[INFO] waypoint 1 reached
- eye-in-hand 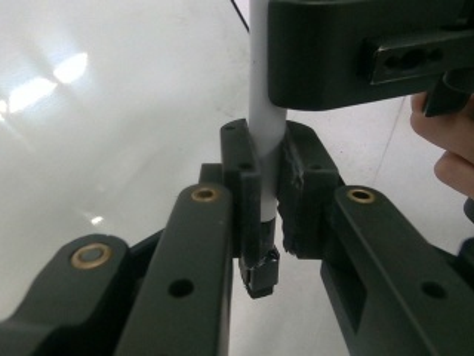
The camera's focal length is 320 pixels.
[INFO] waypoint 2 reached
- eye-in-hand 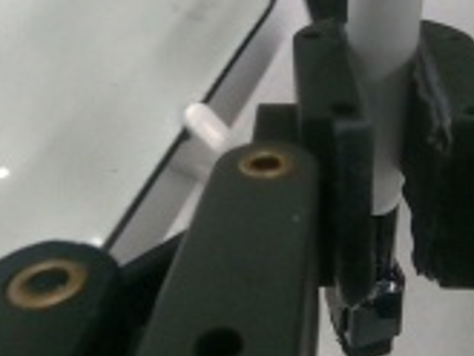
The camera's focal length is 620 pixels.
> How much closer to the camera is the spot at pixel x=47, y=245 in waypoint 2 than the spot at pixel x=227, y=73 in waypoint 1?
162 mm
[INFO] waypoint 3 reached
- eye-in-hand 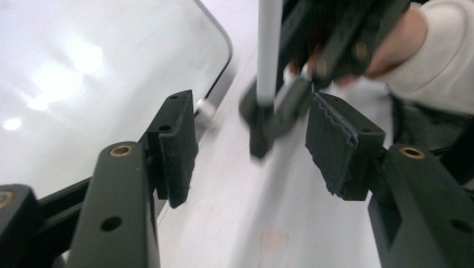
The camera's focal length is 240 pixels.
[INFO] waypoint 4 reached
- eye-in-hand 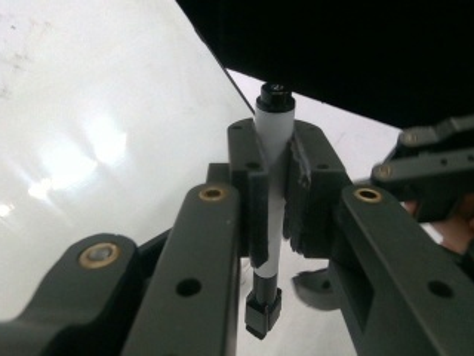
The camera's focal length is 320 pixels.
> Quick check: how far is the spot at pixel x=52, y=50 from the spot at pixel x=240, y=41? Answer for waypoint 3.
about 262 mm
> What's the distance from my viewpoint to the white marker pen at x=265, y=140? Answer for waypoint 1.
about 101 mm
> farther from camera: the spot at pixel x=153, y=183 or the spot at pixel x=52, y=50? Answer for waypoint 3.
the spot at pixel x=52, y=50
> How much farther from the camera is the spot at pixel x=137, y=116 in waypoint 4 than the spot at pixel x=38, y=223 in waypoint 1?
70 mm
